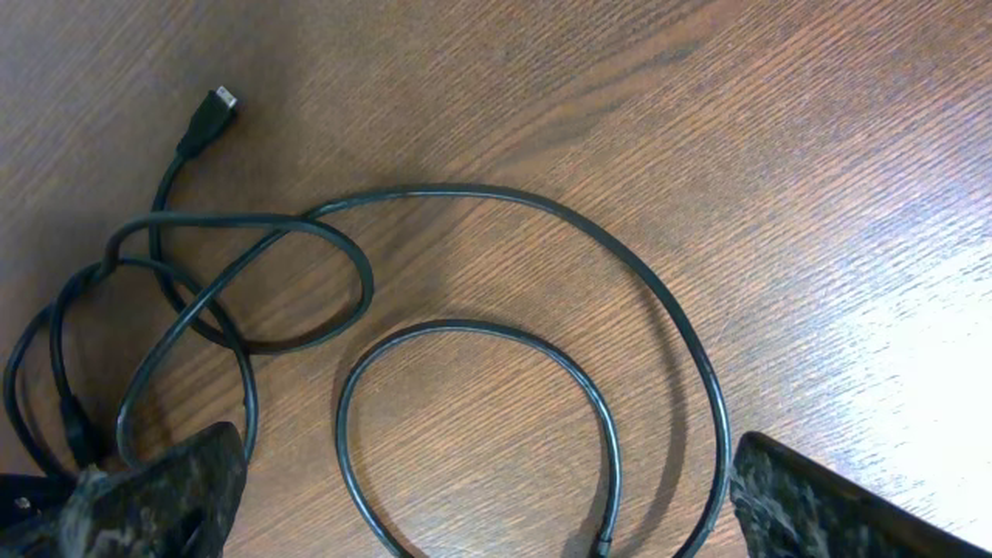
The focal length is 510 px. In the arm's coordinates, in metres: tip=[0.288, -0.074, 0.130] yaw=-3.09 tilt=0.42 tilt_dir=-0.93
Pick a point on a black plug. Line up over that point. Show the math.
Black plug: at (214, 115)
Going straight down, the gripper lands at: (567, 330)
Gap right in the image ≈ -0.181 m
Gap up in the image ≈ 0.103 m
Image right, in the arm's axes = (cos(yaw), sin(yaw)) = (cos(-3.09), sin(-3.09)) = (-0.999, -0.052)
Image up, in the arm's axes = (-sin(yaw), cos(yaw)) = (0.052, -0.999)
Move = gap right · image right + gap up · image up = -0.181 · (-0.999, -0.052) + 0.103 · (0.052, -0.999) = (0.186, -0.093) m
Target = tip + move = (0.288, -0.074) + (0.186, -0.093) = (0.474, -0.167) m
Length of the move = √(0.186² + (-0.093)²) = 0.208 m
Lined up already (within 0.02 m)? 0.208 ≥ 0.02, so no
